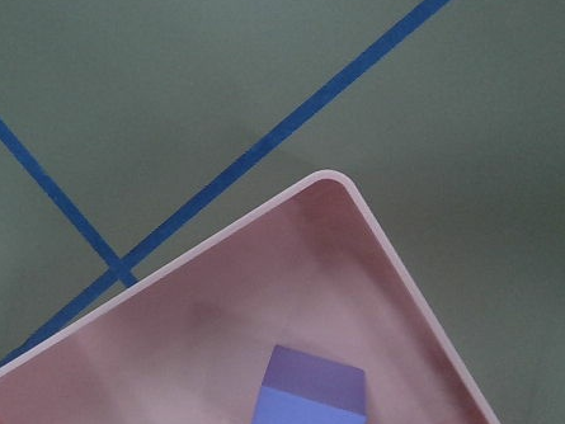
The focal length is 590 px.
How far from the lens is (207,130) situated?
14.99 inches

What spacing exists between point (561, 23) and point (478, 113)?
2.66 inches

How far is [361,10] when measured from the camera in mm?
359

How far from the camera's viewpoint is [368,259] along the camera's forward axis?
0.381 m

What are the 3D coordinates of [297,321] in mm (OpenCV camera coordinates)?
(10, 73, 392)

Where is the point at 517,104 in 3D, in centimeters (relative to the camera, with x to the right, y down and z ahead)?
(14.0, -6.4, 35.9)

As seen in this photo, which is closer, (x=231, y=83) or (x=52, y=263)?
(x=231, y=83)

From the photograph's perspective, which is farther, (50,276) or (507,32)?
(50,276)

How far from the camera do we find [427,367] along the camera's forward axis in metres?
0.388

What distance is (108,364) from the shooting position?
0.411 metres

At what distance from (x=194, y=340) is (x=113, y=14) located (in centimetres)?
22.5

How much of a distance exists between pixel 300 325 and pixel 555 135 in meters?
0.196

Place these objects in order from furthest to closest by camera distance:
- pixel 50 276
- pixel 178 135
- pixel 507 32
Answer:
1. pixel 50 276
2. pixel 178 135
3. pixel 507 32

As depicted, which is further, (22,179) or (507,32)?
(22,179)

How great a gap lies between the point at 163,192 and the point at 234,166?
5.2 cm

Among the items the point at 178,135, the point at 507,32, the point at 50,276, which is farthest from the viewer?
the point at 50,276

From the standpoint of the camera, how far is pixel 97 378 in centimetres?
41.4

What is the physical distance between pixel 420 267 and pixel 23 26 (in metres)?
0.307

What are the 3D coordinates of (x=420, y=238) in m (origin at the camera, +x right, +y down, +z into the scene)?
(0.087, 0.016, 0.377)

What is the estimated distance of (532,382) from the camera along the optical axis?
15.13 inches

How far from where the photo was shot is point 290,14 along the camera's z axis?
36.4 centimetres

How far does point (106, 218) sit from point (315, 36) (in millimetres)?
186

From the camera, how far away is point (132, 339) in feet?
1.332
